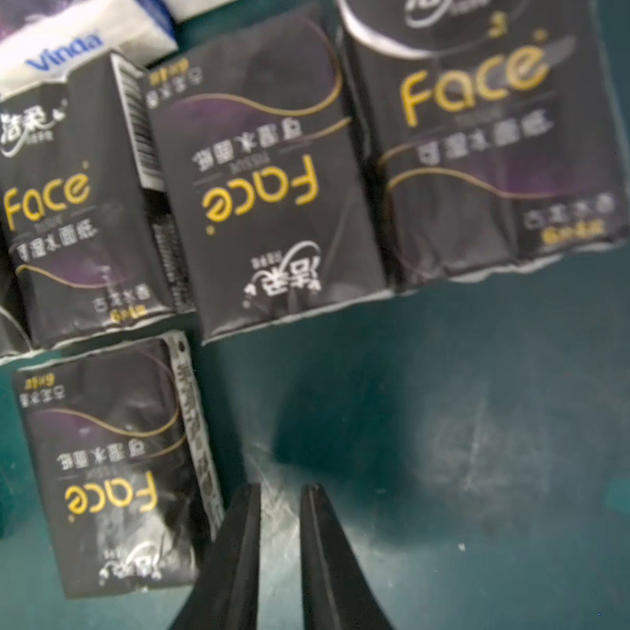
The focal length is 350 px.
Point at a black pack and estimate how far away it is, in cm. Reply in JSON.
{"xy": [248, 112], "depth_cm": 8.0}
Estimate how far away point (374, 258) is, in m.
0.078
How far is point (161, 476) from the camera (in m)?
0.093
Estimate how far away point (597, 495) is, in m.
0.094
